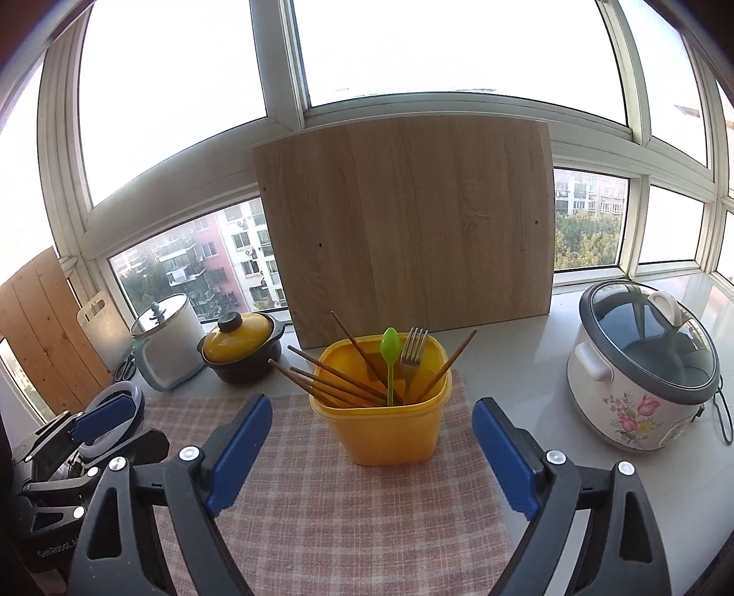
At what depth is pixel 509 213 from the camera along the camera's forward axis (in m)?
0.450

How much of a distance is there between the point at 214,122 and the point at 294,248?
338 millimetres

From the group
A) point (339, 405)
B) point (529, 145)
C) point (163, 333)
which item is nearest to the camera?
point (339, 405)

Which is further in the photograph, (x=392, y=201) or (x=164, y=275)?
(x=164, y=275)

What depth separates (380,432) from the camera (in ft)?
0.890

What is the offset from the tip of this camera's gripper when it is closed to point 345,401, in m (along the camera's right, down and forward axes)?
(-0.027, 0.055, 0.173)

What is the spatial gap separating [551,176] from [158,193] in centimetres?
81.6

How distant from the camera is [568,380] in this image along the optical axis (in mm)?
386

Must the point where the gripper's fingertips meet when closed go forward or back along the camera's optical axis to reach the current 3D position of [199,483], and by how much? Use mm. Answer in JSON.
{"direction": "back", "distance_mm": 68}

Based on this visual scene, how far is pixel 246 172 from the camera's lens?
43.9 centimetres

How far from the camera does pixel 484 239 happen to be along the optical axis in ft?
1.554

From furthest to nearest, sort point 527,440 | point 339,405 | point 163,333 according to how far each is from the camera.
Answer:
point 163,333, point 339,405, point 527,440

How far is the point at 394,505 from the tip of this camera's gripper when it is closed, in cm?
24.9

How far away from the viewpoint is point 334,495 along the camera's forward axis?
0.309 metres

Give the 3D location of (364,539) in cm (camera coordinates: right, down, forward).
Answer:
(-0.6, 25.6, 25.4)

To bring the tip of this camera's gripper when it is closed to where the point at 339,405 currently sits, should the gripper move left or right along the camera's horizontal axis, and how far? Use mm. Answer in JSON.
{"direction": "left", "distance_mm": 33}

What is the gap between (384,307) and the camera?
537mm

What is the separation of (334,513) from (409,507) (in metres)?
0.092

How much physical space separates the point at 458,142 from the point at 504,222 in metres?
0.169

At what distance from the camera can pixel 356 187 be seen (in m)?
0.437

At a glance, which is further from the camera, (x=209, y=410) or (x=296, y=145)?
(x=209, y=410)

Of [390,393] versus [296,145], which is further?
[296,145]

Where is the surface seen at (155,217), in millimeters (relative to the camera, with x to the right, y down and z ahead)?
(-484, -230, 474)

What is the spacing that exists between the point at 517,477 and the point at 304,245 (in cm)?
47.8

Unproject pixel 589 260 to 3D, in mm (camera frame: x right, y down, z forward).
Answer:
(643, -169, 625)

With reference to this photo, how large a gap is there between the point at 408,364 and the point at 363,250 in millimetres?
247

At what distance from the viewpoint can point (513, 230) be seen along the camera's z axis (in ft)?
1.520
